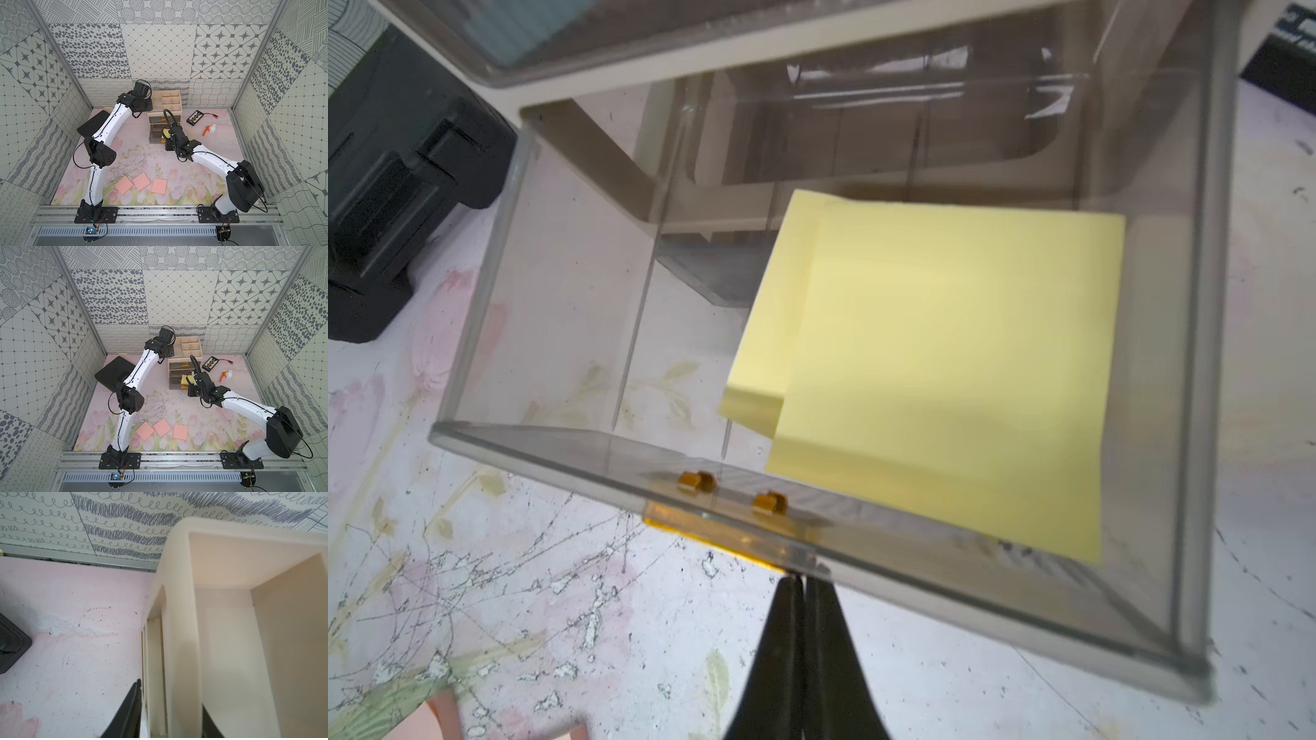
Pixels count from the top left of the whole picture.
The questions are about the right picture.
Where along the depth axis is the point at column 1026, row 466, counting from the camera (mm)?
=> About 102 mm from the camera.
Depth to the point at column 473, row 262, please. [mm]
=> Looks like 348 mm.
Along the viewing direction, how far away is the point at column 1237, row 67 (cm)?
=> 8.1 cm.
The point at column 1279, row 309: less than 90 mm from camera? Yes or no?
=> no
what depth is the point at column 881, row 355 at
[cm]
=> The point at column 881, row 355 sits about 11.5 cm away.
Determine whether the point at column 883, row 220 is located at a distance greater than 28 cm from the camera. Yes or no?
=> no
